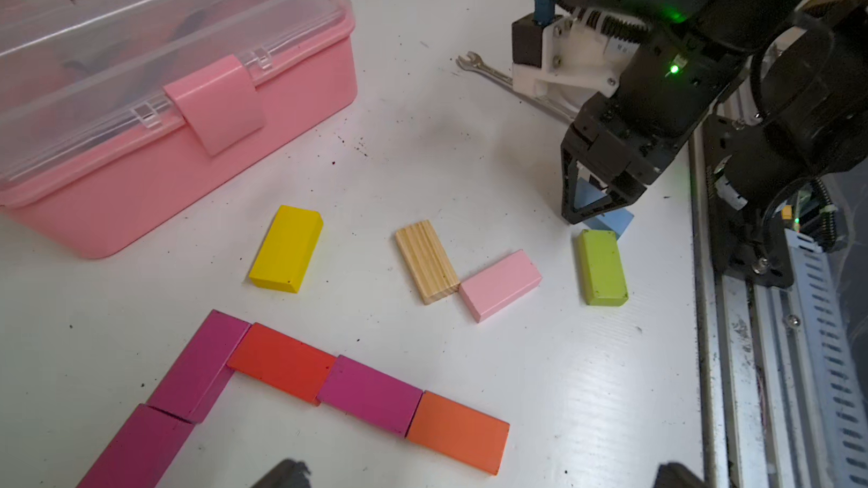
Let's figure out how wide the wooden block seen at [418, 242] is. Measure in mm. 29
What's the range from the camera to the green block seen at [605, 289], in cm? 28.1
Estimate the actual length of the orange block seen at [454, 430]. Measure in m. 0.059
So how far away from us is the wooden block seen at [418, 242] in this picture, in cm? 27.7
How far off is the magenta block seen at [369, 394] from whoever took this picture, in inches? 8.9
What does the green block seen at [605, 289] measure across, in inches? 1.3
